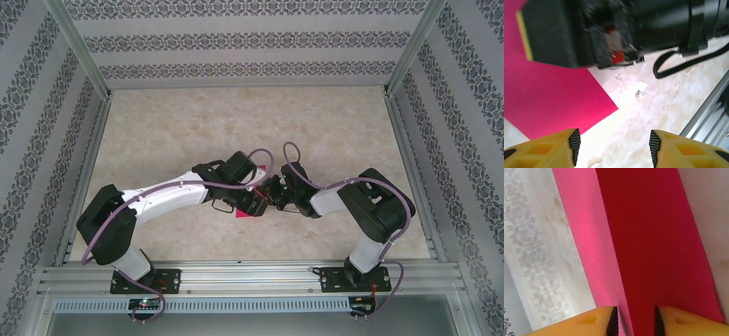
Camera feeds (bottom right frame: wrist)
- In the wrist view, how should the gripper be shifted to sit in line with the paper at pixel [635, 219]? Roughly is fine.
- Move 1 millimeter to the left and 37 millimeters up to align with the paper at pixel [635, 219].
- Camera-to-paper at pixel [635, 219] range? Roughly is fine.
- Roughly 78 millimeters from the viewpoint.
